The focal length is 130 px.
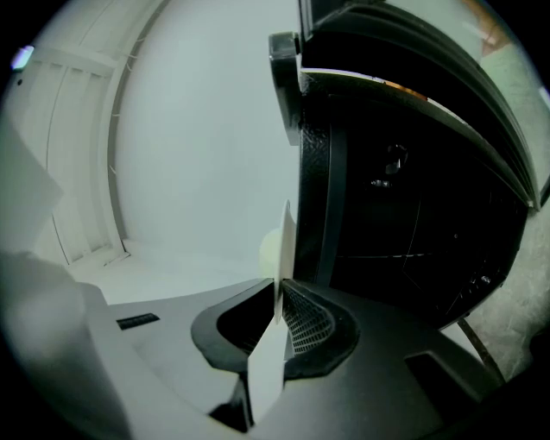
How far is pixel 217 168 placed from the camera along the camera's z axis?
2.052 feet

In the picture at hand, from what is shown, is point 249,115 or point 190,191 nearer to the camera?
point 249,115

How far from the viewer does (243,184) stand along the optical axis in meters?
0.63

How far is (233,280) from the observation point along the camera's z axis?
0.77 m

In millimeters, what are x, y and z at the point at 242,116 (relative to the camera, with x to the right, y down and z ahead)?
(-165, -518, 536)

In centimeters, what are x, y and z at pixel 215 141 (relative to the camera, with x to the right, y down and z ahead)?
(-31.3, -41.3, 58.6)

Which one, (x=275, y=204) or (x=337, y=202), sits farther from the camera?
(x=275, y=204)

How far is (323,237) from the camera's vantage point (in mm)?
102

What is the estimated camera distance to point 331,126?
79 mm

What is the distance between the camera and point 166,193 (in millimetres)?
715

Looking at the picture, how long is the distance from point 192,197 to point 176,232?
0.31m

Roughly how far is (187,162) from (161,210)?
0.42m

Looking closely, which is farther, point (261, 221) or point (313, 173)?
point (261, 221)

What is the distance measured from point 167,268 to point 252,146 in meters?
1.08

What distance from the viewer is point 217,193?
661mm

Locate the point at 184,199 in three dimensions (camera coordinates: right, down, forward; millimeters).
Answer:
(-556, -123, 702)

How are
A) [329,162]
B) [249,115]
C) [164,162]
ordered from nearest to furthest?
[329,162] < [249,115] < [164,162]

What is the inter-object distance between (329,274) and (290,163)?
0.56 meters

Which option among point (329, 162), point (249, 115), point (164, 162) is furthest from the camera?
point (164, 162)

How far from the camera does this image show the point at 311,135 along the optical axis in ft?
0.27

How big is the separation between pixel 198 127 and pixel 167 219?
2.097ft

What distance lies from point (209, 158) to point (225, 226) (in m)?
0.38

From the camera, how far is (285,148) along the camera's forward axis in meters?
0.56
